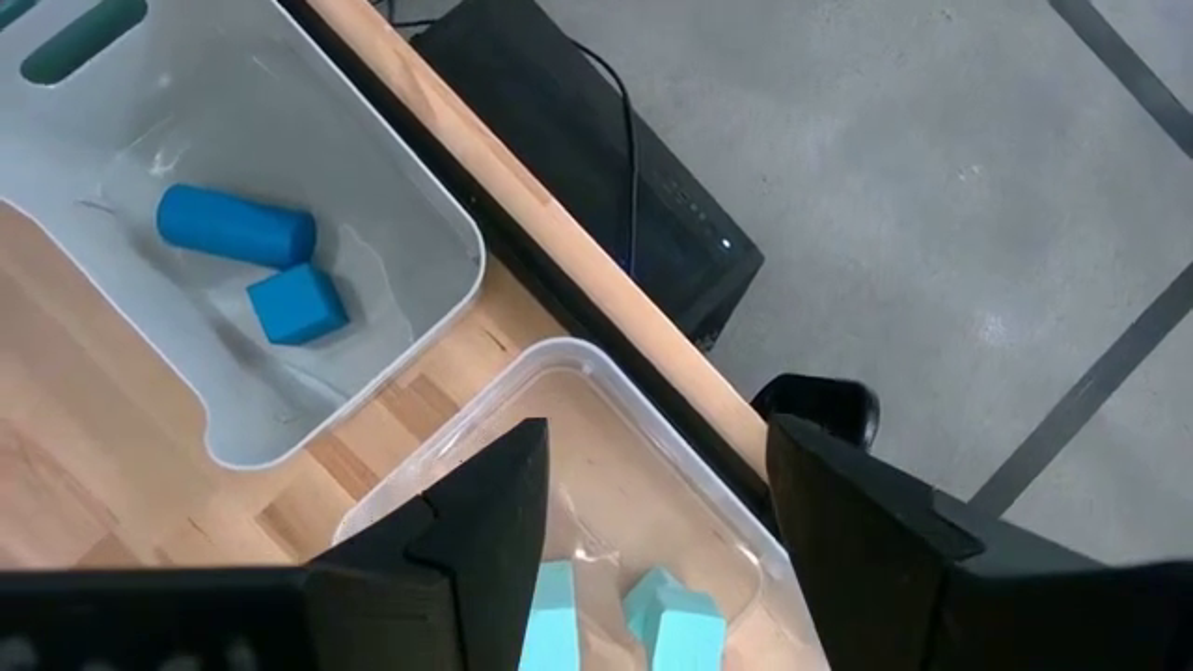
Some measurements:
Query: After releasing the teal block @ (677,625), which way in the camera image should the wrist move to get to the blue block @ (213,222), right or left?
Result: left
Query: If the photo were rotated 90 degrees clockwise, which would be further right: the blue block @ (213,222) or the teal block @ (677,625)?
Result: the blue block
Query: If the arms must not cross, with one working from the image's left and the other from its right, which object goes to the right arm, the teal block @ (677,625) or the blue block @ (213,222)?
Result: the teal block
Query: If the gripper ignored the item closer to the image's bottom edge, which of the blue block @ (213,222) or the teal block @ (677,625) would it pick?
Result: the blue block
